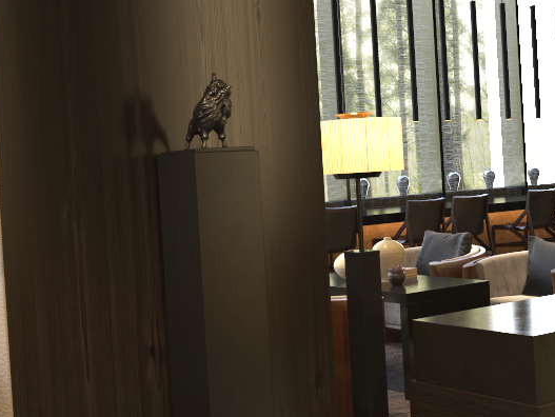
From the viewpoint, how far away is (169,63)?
3.12 m

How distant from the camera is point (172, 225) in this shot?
2986 mm

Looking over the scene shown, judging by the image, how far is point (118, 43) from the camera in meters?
3.01

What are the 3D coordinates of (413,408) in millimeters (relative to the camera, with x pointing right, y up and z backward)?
(530, -784, -3726)

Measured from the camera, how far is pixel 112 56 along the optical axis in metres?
3.00

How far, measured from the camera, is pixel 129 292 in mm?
3029

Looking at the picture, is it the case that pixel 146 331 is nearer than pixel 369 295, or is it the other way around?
pixel 146 331

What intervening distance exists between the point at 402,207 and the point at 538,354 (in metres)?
6.62

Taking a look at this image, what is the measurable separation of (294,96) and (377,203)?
7.57 metres

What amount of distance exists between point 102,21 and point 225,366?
1.17 metres

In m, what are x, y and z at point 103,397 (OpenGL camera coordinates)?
(-0.56, -0.61, -2.97)

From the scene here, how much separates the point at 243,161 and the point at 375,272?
104 centimetres

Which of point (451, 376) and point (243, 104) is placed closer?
point (243, 104)

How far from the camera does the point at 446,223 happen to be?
8808 millimetres

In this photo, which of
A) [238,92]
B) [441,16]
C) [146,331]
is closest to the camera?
[146,331]

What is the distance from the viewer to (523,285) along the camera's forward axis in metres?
5.51

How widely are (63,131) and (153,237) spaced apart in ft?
1.53

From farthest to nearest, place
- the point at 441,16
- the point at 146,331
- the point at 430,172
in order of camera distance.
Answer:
1. the point at 430,172
2. the point at 441,16
3. the point at 146,331

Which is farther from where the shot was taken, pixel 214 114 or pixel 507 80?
pixel 507 80

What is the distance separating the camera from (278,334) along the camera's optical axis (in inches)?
133

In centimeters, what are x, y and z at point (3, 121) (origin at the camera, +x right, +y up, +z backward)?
(-83, 26, -278)

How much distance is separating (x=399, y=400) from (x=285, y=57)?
194 centimetres

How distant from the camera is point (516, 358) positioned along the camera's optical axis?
3316 millimetres
